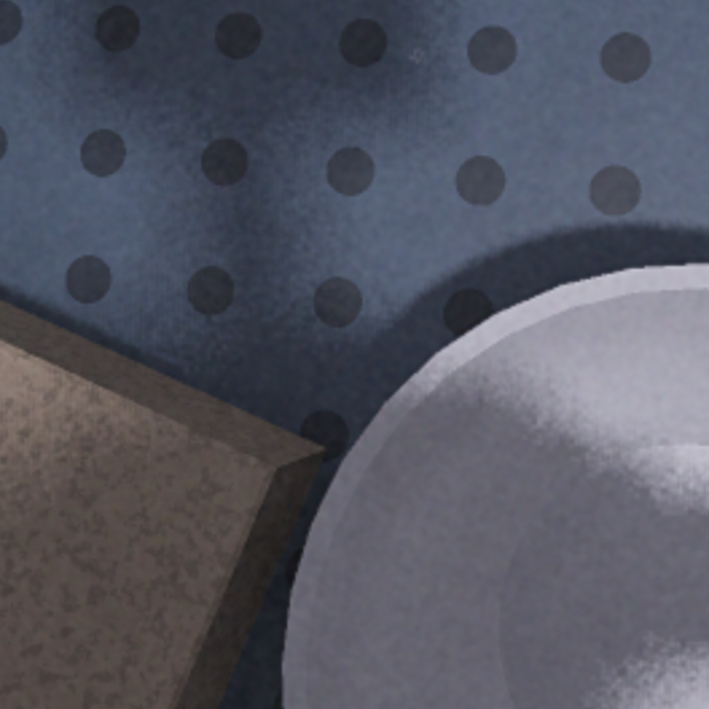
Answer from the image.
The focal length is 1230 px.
i need the depth for the spot at pixel (570, 455)
I need it in mm. Leave out the unit.
Answer:
182
i need the depth for the spot at pixel (224, 543)
I need it in mm. Leave out the unit.
Answer:
168
i need the depth for the bowl at (707, 621)
I need it in mm. Leave out the unit.
Answer:
181
